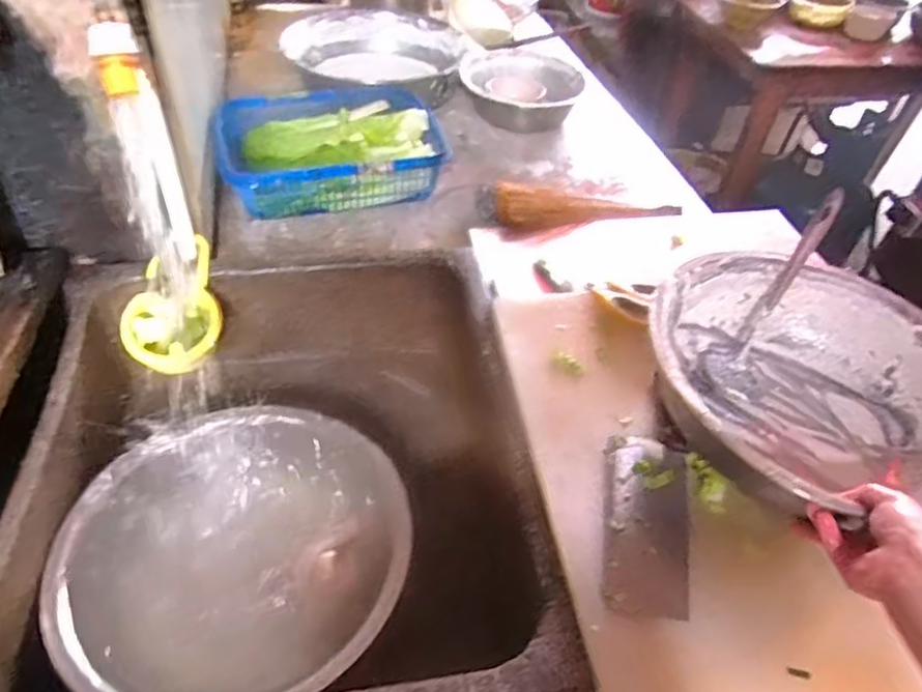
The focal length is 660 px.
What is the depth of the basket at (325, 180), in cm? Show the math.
Endpoints: (215, 166), (447, 142)
Physical span ≈ 38.7 cm
Apparent span = sqrt((447 - 215)^2 + (166 - 142)^2) = 233 px
Distance from the camera = focal length * physical span / apparent span = 660 * 38.7 / 233 = 109.6 cm
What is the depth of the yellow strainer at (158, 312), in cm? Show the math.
Endpoints: (195, 234), (194, 368)
Physical span ≈ 16.7 cm
Apparent span = sqrt((195 - 194)^2 + (368 - 234)^2) = 134 px
Distance from the camera = focal length * physical span / apparent span = 660 * 16.7 / 134 = 82.3 cm
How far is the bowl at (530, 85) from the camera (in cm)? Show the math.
Endpoints: (459, 68), (577, 99)
Physical span ≈ 25.1 cm
Apparent span = sqrt((577 - 459)^2 + (99 - 68)^2) = 122 px
Distance from the camera = focal length * physical span / apparent span = 660 * 25.1 / 122 = 135.8 cm
